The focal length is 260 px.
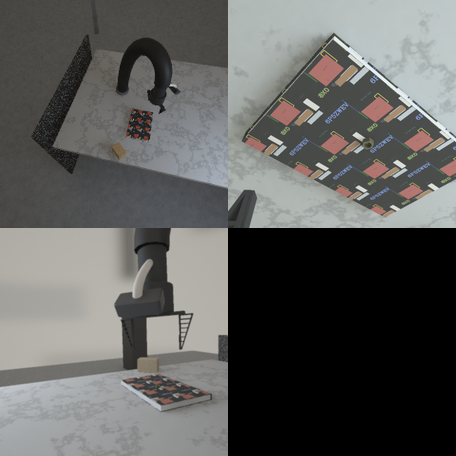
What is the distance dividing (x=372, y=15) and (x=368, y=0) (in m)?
0.011

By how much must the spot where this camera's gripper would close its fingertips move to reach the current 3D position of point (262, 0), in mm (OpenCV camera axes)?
(-62, -114, 61)

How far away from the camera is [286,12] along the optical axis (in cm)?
18.5

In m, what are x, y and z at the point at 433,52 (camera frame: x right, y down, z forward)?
(0.070, -0.048, 0.201)

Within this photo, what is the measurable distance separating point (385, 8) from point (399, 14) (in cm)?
1.1

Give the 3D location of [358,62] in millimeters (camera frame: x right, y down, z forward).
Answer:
(12, -38, 192)

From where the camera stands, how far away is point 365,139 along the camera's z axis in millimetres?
238

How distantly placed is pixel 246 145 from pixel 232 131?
21mm

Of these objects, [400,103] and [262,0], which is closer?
[262,0]

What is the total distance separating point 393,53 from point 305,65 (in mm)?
70

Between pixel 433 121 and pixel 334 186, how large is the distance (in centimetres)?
12.6

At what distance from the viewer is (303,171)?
0.271 m

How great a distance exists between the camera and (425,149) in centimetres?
24.8

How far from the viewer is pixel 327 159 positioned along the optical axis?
259mm

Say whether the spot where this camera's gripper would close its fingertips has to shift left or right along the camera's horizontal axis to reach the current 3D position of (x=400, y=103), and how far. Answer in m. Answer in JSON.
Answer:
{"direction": "right", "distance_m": 0.040}

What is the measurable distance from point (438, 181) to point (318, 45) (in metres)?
0.189

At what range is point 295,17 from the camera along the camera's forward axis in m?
0.187

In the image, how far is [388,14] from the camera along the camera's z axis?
0.184m

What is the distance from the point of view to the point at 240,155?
277 millimetres

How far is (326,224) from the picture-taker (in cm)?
36.1

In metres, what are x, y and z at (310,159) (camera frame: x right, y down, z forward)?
(-0.031, 0.045, 0.259)
